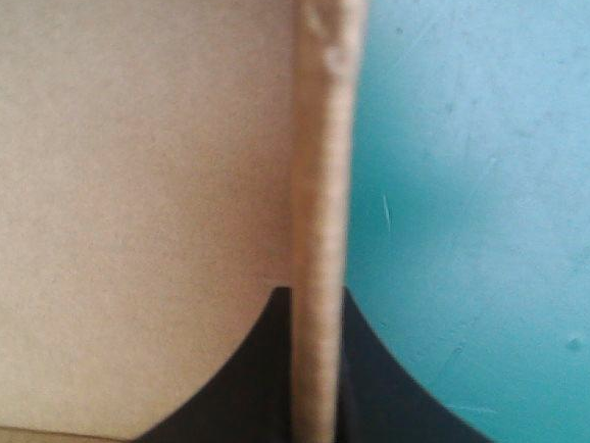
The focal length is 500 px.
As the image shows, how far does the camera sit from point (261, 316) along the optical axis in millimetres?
103

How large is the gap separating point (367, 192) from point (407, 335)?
5.2 centimetres

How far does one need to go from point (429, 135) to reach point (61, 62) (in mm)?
113

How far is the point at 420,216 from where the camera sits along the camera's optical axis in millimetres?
159

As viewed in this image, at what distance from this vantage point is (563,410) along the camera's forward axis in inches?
6.83

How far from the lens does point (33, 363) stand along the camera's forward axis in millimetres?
184

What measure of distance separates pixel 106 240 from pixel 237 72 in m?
0.070

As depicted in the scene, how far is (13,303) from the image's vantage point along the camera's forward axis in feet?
0.582

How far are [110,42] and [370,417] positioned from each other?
12.8 cm

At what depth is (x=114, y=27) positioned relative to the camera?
0.146 meters

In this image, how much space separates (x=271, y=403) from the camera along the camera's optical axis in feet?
0.243

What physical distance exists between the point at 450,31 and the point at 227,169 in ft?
0.253

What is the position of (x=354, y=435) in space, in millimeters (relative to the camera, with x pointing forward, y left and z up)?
(66, -8, -27)

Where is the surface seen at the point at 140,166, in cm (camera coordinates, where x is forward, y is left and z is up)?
(15.8, 4.8, 1.7)

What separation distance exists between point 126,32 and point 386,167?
87mm

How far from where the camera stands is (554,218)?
0.504ft

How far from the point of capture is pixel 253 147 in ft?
0.500

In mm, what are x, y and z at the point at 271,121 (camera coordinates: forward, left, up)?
(149, 7, 30)

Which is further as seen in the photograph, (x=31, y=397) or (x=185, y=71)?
(x=31, y=397)
